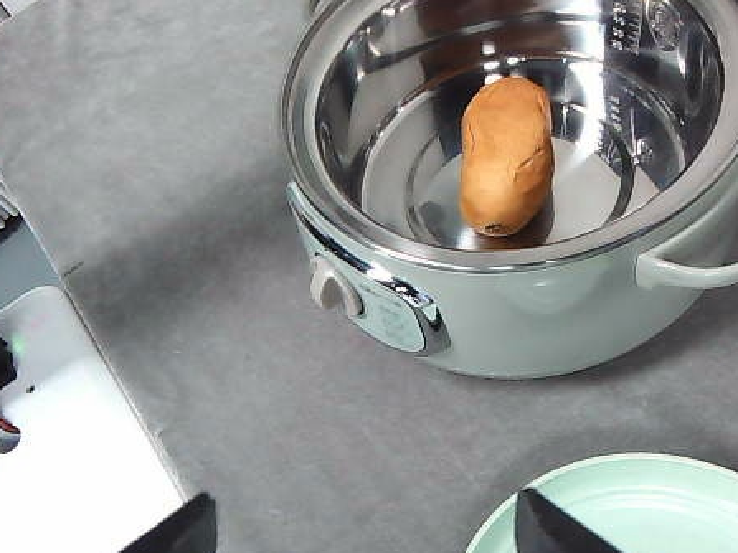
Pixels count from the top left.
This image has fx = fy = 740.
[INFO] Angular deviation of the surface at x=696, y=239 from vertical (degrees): 19
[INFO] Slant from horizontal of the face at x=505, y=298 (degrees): 85
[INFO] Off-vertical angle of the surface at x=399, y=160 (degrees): 69
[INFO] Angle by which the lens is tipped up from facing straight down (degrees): 34
